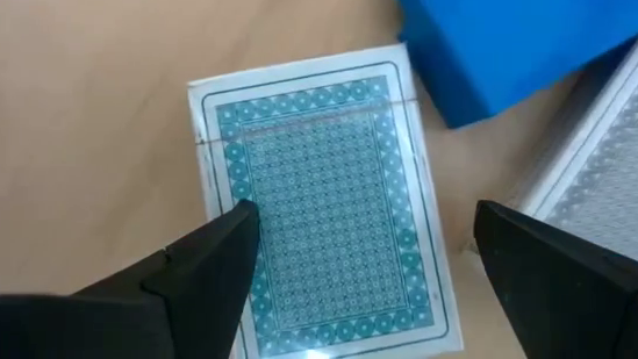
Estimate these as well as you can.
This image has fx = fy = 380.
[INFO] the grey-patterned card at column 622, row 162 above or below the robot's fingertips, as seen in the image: Above.
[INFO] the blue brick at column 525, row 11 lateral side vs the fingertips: Right.
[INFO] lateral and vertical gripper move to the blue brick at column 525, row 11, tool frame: 4 cm right and 6 cm up.
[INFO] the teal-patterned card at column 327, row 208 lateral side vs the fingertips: Left.
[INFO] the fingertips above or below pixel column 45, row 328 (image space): Above.
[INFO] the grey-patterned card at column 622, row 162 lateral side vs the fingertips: Right.
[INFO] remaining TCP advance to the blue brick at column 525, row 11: 1 cm.
